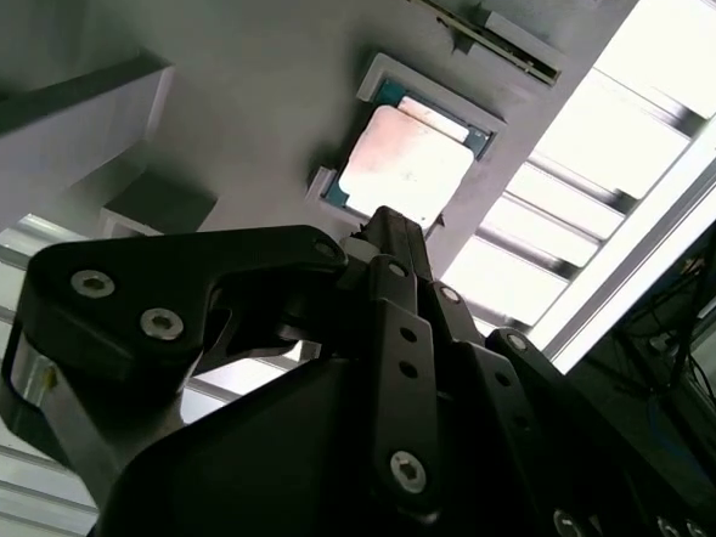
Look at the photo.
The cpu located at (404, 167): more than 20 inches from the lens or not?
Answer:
No
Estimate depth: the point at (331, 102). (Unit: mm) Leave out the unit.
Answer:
191
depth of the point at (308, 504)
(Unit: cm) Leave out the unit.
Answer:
6.3
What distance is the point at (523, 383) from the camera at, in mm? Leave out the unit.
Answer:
111
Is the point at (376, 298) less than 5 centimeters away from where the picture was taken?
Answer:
No
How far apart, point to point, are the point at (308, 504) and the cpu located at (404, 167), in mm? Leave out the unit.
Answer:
145
